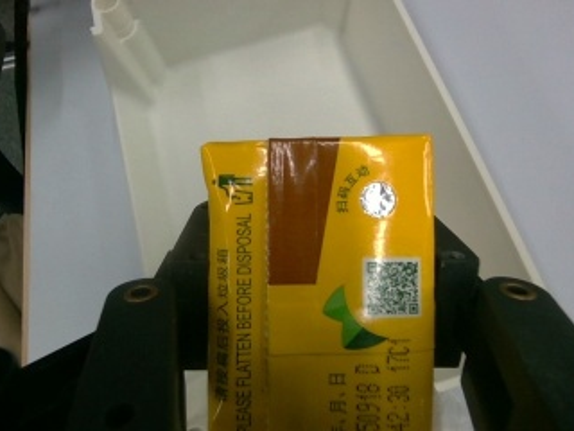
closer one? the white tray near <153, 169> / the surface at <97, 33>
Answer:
the surface at <97, 33>
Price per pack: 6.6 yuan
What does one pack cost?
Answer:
One pack costs 6.6 yuan.
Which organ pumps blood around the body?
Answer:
The heart
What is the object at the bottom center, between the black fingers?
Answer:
It is a yellow carton with printed text and a QR code.
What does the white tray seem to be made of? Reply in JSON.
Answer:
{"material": "plastic"}
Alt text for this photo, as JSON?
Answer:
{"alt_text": "A black gripper holding a yellow carton above a white tray"}
